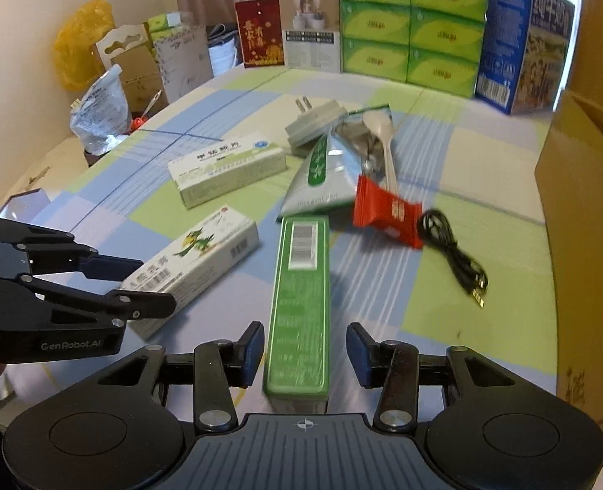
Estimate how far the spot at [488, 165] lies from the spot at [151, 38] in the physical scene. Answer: about 1.560 m
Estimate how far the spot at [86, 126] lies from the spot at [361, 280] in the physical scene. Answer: about 1.199 m
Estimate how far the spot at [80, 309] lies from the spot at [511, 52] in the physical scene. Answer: about 0.637 m
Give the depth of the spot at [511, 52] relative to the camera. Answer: about 0.357 m
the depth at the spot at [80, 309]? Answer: about 0.129 m
